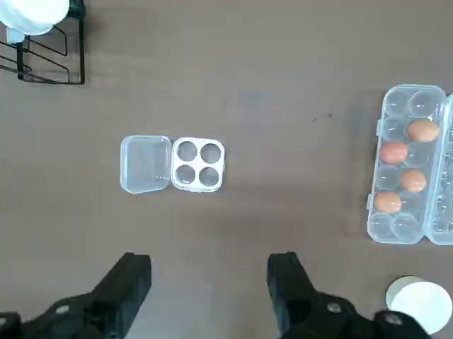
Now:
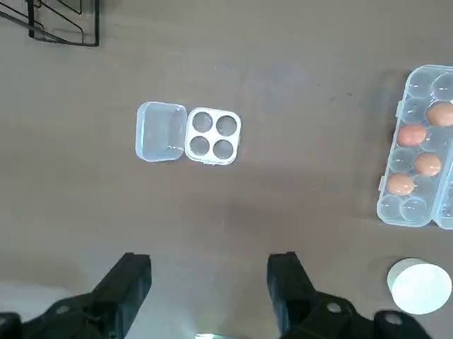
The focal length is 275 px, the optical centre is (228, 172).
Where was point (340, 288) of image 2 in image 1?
hidden
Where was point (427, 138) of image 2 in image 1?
[410, 154]
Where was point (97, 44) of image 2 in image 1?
[83, 82]
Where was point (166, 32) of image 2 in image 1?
[148, 67]
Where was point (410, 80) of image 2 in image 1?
[386, 99]
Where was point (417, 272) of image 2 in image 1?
[416, 291]
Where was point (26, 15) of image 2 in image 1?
[15, 60]
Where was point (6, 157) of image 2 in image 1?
out of view
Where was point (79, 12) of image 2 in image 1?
[65, 54]
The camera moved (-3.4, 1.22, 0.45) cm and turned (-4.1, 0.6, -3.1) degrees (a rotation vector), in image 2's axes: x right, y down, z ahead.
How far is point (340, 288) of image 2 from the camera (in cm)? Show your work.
Match in image 1: hidden, so can't triangulate
Depth ≈ 62.1 cm
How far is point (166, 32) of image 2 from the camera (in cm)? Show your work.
Match in image 1: (148, 67)
Lens distortion: small
Without the rotation = (148, 67) rotated by (4.1, -0.6, 3.1) degrees = (149, 39)
Parallax in x = 149 - 166 = -17 px
Pixels from centre = 149 - 228 = -79 px
Depth = (focal length · move right - pixels from centre · move ahead) / parallax = (275 · (-3.4) - (-79) · 0.45) / (-17) = (-935 - (-35.55)) / (-17) = -899.45 / (-17) = 52.9 cm
